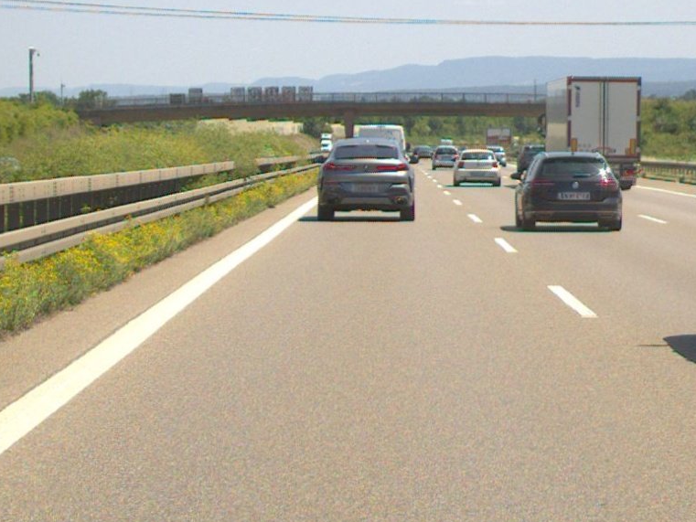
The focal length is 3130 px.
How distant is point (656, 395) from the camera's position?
65.6 ft

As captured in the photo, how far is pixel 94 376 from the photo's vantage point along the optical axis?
2105 cm

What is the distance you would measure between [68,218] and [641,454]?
18.5m

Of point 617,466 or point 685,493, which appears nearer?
point 685,493

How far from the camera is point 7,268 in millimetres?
25547

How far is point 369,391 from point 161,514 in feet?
22.3

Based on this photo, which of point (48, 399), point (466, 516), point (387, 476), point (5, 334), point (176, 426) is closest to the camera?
point (466, 516)

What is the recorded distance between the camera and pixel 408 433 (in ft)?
56.4

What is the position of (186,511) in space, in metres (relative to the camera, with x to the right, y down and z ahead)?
(-0.69, 1.06, 13.45)

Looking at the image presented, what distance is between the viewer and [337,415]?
60.3ft

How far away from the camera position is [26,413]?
18.2 m

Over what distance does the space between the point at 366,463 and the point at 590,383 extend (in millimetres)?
5582

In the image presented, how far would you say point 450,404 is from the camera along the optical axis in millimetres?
19233

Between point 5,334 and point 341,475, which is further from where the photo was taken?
point 5,334

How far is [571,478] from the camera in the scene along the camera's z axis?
15.0 meters

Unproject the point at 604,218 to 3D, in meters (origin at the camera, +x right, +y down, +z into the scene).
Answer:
(4.50, -0.75, 54.91)

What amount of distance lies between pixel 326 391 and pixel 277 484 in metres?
5.53

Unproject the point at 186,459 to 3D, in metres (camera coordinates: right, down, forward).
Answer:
(-0.81, 0.98, 15.62)

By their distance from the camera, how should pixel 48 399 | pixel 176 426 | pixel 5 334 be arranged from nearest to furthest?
pixel 176 426 < pixel 48 399 < pixel 5 334

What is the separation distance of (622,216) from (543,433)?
37593 millimetres

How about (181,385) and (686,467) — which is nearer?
(686,467)

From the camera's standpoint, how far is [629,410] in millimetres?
18828

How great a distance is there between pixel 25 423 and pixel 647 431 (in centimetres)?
347
